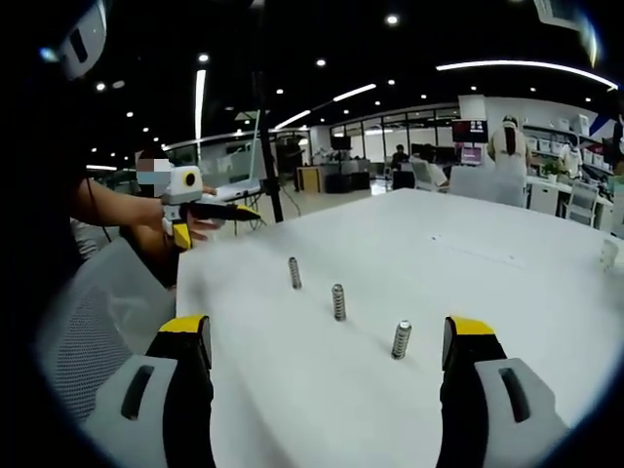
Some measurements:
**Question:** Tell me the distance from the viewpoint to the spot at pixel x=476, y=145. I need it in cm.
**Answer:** 241.4 centimeters

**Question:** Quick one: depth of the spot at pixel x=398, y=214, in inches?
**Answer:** 28.0 inches

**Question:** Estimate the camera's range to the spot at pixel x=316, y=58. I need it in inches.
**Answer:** 119.0 inches

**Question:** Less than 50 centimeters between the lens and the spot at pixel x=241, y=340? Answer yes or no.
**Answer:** yes

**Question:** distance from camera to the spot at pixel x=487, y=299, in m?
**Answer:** 0.240 meters

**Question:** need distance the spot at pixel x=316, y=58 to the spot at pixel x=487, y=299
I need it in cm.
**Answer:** 444.7 centimeters

